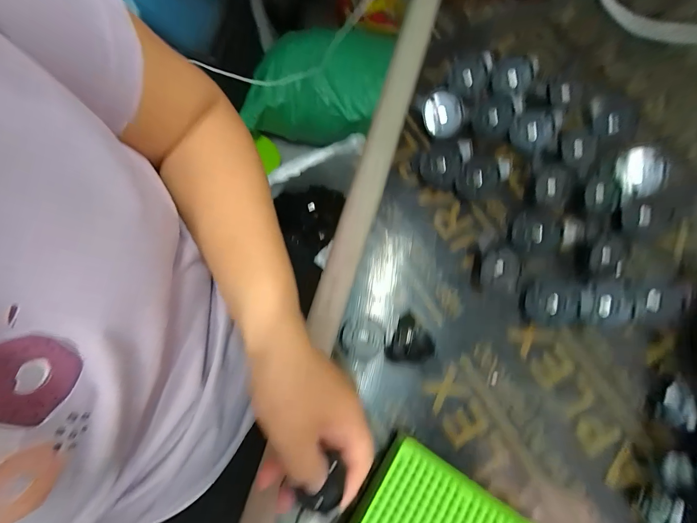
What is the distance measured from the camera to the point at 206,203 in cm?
25.0

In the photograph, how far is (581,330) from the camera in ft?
0.917

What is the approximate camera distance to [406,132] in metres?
0.347

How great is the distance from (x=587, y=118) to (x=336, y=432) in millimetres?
406

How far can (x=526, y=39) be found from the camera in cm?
39.1

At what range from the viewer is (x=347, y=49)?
3.505 feet

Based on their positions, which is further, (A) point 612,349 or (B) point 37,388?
(A) point 612,349

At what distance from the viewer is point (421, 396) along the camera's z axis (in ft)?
0.905

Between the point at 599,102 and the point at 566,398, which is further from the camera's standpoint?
the point at 599,102

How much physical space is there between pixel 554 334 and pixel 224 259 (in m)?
0.303

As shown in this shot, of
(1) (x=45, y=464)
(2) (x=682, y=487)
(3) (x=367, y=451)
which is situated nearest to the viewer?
(1) (x=45, y=464)

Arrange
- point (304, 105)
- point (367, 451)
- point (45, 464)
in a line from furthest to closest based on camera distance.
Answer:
point (304, 105) → point (367, 451) → point (45, 464)

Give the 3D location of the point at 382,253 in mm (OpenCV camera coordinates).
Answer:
(35, -8, 309)

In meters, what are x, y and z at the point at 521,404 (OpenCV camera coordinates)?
(0.155, 0.128, 0.272)

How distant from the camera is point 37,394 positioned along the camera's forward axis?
0.152m

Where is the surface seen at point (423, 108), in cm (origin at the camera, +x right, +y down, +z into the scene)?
(8.3, -16.8, 33.2)

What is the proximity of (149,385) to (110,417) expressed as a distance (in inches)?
1.25

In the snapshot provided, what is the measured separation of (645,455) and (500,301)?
168 mm

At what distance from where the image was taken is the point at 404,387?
0.278 meters

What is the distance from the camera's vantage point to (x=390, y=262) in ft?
1.006

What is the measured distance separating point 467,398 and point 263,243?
0.744 feet

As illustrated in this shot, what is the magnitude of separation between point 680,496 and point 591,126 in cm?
34.7

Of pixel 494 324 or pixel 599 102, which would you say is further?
pixel 599 102
